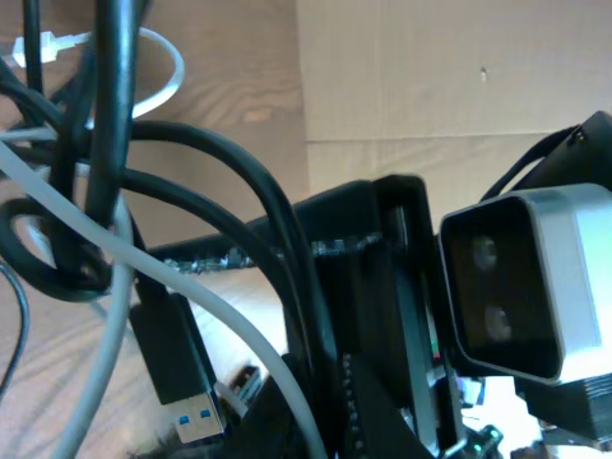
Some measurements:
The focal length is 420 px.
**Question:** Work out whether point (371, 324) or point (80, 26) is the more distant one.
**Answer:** Point (80, 26).

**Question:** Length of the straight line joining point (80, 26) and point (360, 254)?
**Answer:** 37.5 cm.

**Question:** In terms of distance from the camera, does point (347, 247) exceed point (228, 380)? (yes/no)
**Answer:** No.

